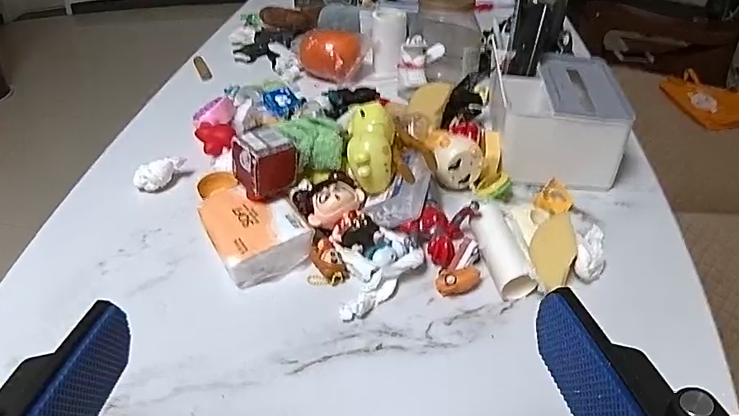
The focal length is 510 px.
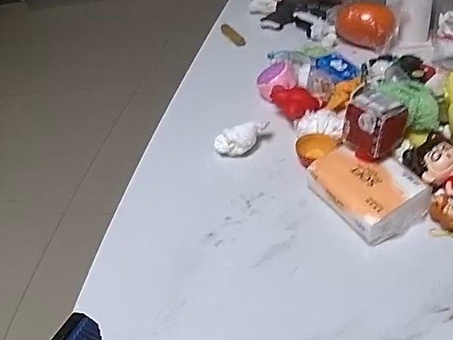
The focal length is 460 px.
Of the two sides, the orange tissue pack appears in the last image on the right.
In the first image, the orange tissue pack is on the left.
